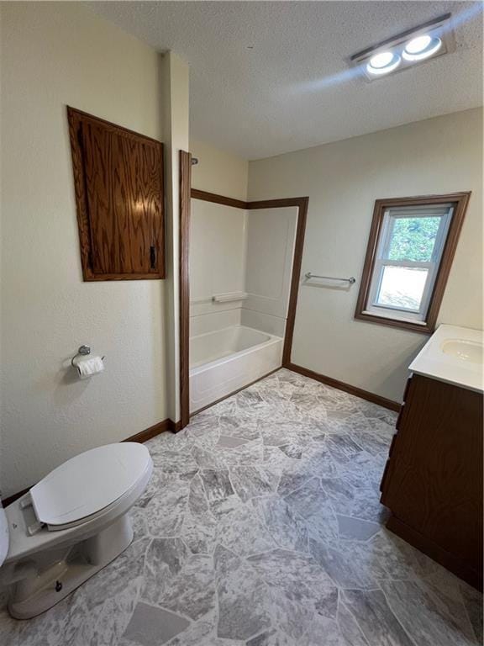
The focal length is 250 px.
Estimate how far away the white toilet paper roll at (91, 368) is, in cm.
137.8
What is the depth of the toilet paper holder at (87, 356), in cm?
140.6
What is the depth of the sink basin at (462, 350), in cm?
163.8
